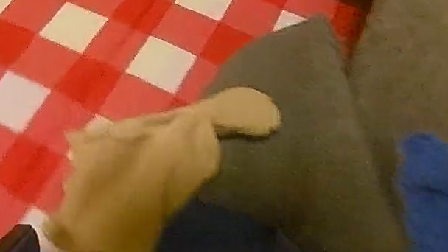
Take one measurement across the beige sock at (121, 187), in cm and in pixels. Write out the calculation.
True span ≈ 8.0 cm
Endpoints: (62, 250), (205, 99)
Span in the image = √((205 - 62)² + (250 - 99)²) = 208 px
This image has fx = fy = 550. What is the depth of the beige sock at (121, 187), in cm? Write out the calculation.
Depth = focal length × true span / span in the image = 550 × 8.0 / 208 = 21.2 cm
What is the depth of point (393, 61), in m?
0.21
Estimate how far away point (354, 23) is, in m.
0.29
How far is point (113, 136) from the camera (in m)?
0.20
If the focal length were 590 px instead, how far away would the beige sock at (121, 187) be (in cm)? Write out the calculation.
Depth = focal length × true span / span in the image = 590 × 8.0 / 208 = 22.7 cm
